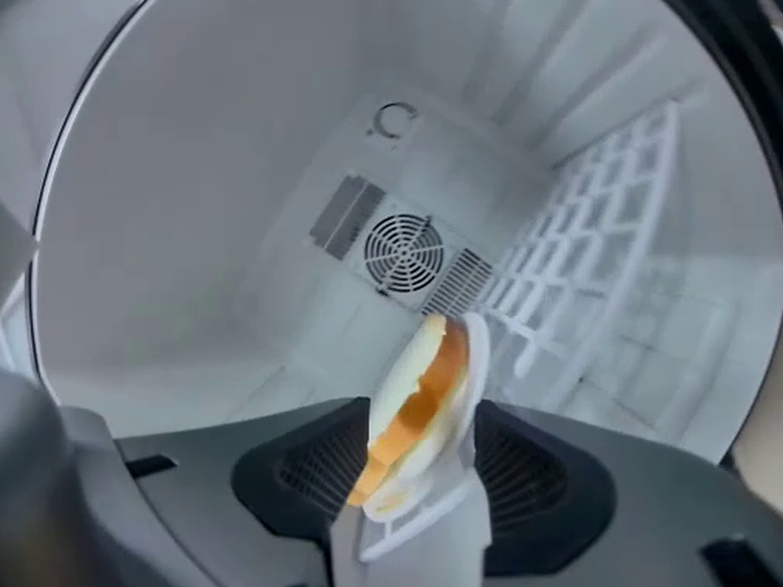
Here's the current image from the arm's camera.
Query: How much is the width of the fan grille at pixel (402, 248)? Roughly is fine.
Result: About 8 cm, judging by the image.
